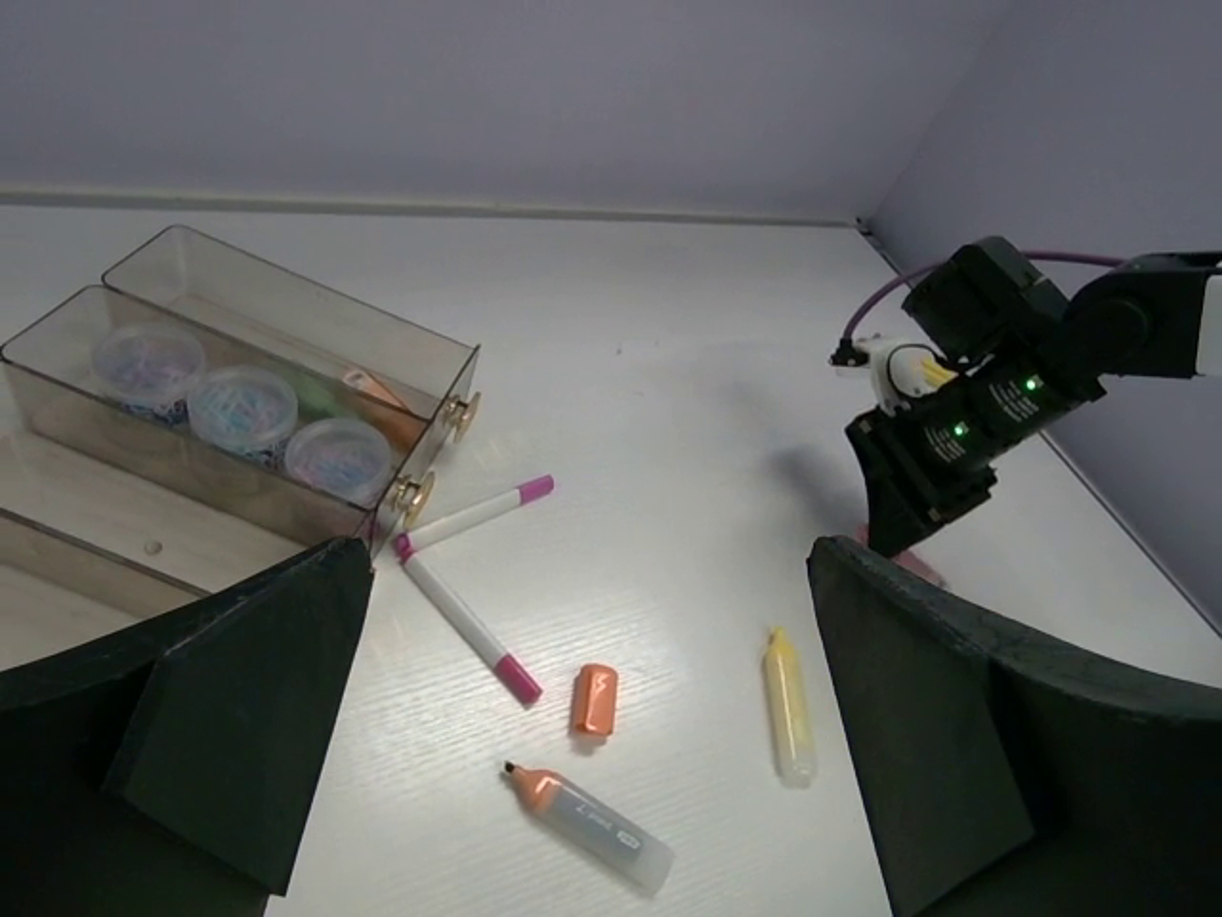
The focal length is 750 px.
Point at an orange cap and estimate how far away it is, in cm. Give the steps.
Location: (594, 700)
Opposite edges: (591, 738), (596, 664)
Size in pixels = sqrt((596 - 591)**2 + (738 - 664)**2) = 74 px
Real size ~ 4.3 cm
Distance = focal length * real size / size in pixels = 750 * 4.3 / 74 = 43.6 cm
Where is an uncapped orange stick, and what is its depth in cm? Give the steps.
Location: (592, 830)
Opposite edges: (504, 767), (665, 876)
Size in pixels = sqrt((665 - 504)**2 + (876 - 767)**2) = 194 px
Real size ~ 10.4 cm
Distance = focal length * real size / size in pixels = 750 * 10.4 / 194 = 40.2 cm
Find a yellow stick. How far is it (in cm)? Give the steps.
Location: (787, 707)
Opposite edges: (775, 627), (800, 788)
Size in pixels = sqrt((800 - 775)**2 + (788 - 627)**2) = 163 px
Real size ~ 10.5 cm
Distance = focal length * real size / size in pixels = 750 * 10.5 / 163 = 48.3 cm
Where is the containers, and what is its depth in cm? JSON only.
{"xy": [287, 316], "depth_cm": 53.7}
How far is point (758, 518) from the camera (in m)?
0.59
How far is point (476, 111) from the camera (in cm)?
68.6
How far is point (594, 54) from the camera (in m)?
0.69
